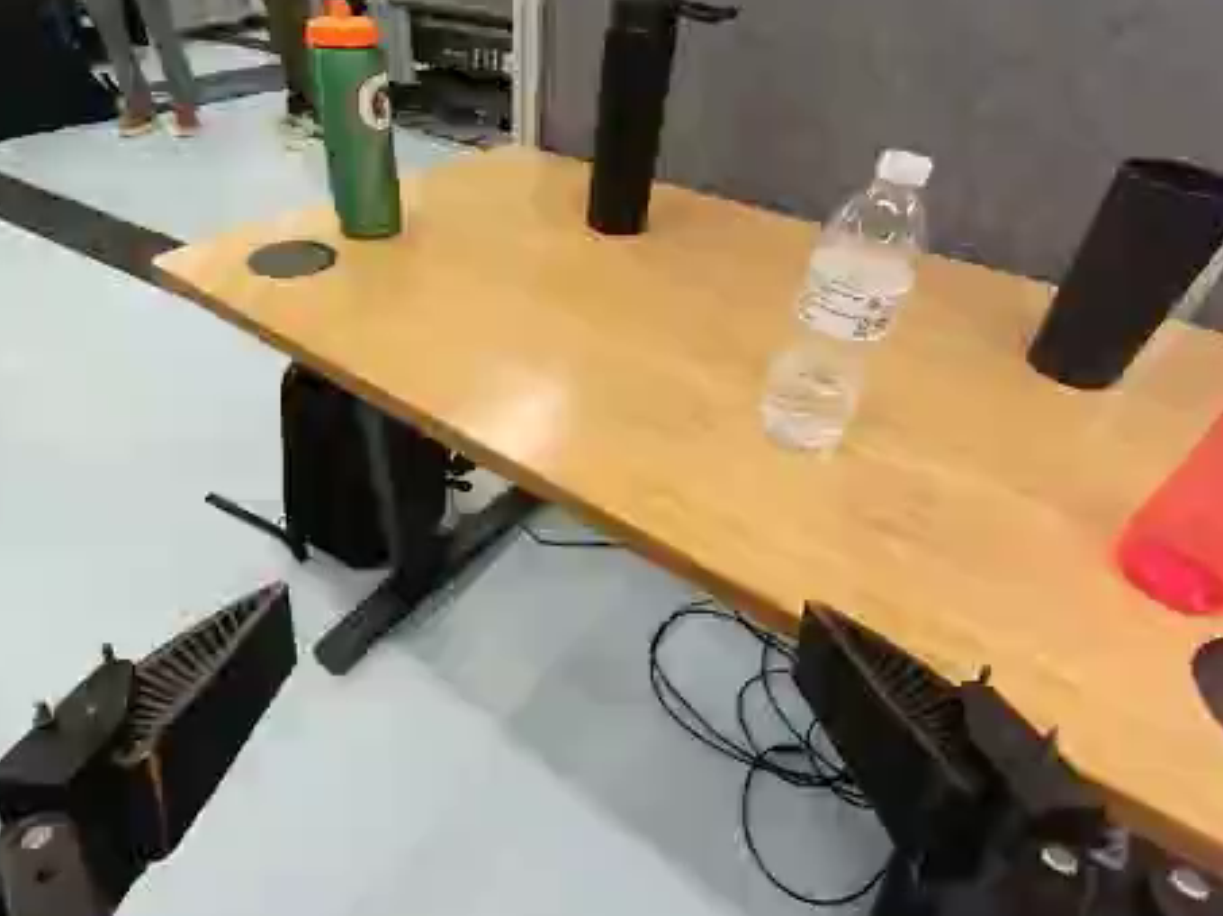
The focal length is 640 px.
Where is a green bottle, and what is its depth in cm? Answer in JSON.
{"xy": [357, 131], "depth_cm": 64.1}
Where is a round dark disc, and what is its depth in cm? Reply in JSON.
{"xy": [292, 263], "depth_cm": 66.1}
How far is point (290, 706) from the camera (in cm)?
100.6
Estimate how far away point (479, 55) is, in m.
3.057
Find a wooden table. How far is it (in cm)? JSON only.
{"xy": [546, 347], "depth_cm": 55.9}
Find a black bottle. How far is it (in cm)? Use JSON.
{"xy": [635, 106], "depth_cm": 66.0}
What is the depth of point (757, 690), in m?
1.040
